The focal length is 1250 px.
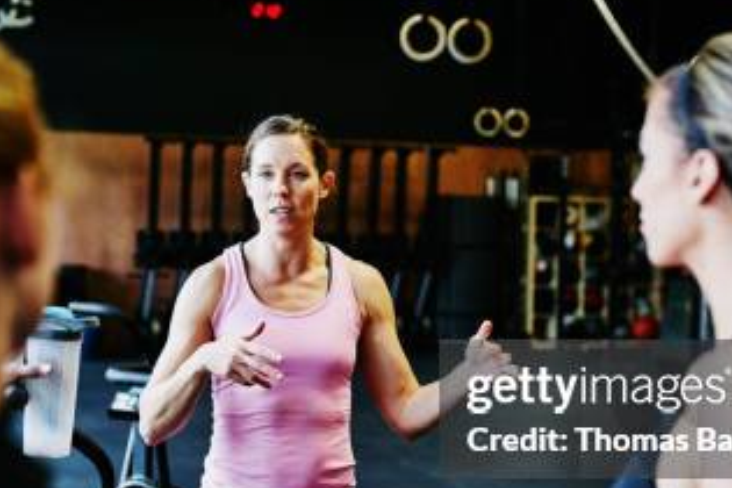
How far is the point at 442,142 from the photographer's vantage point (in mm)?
12638

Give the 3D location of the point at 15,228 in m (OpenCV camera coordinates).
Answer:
(-0.21, -0.01, 0.73)

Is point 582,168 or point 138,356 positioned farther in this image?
point 582,168

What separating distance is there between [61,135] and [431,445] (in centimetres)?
530

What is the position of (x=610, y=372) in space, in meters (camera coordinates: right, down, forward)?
(1.53, 0.81, 7.94)

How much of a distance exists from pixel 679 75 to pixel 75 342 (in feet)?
5.24

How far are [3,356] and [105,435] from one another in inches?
265

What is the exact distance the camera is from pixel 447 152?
12.5 meters

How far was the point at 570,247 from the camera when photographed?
1204cm

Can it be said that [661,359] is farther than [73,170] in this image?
Yes

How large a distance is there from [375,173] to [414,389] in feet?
31.1

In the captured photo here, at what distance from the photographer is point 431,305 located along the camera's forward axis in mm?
11957

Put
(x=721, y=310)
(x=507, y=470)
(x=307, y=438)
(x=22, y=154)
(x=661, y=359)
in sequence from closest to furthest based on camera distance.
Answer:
(x=22, y=154) < (x=721, y=310) < (x=307, y=438) < (x=507, y=470) < (x=661, y=359)

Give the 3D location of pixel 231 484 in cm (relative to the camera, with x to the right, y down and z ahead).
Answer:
(-26, 46, 236)

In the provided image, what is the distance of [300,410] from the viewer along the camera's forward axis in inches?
93.3

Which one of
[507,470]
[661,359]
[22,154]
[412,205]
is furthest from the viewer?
[412,205]

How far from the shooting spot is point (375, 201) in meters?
12.0

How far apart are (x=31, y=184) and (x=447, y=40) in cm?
475

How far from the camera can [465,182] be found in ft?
42.1

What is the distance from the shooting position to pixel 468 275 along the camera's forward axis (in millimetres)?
11967

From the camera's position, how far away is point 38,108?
2.62 feet

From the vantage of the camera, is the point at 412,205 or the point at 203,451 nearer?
the point at 203,451

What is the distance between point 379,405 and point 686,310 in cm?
843
